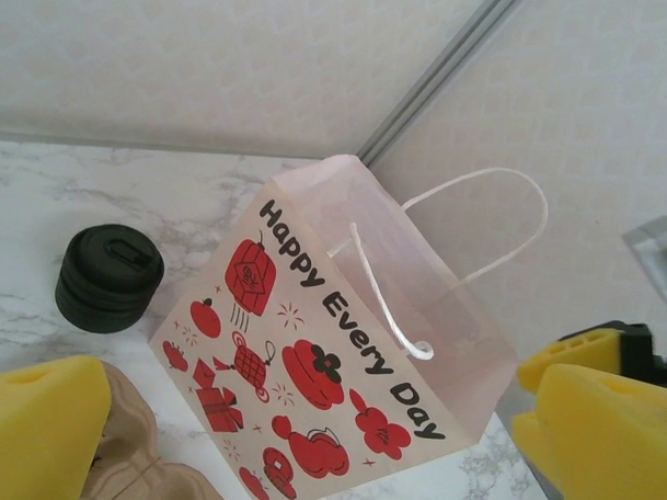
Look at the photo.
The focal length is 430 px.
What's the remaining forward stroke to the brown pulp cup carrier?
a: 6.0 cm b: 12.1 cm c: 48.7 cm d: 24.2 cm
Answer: b
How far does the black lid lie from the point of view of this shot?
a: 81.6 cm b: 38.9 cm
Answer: b
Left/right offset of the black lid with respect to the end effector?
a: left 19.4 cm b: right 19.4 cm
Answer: a
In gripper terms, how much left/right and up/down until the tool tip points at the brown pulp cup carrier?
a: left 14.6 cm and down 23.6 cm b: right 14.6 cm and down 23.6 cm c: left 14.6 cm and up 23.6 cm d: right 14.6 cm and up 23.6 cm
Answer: a
